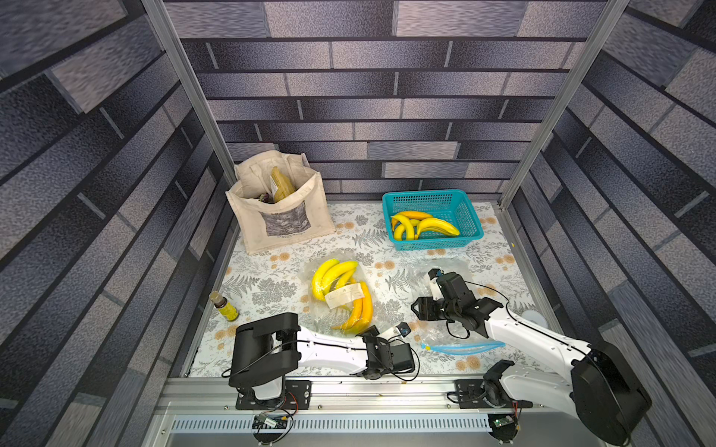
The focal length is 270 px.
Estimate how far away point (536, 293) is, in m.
0.99
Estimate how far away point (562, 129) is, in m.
0.91
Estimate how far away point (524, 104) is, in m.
0.93
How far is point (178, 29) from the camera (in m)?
0.76
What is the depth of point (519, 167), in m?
1.10
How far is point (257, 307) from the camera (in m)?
0.93
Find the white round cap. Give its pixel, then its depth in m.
(533, 316), 0.843 m
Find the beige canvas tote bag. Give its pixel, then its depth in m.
(305, 214), 0.988 m
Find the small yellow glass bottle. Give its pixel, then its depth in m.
(228, 310), 0.840 m
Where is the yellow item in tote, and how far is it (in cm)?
(285, 186), 95.7 cm
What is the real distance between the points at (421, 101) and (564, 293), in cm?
80.5
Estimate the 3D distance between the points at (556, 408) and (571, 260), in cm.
51.9
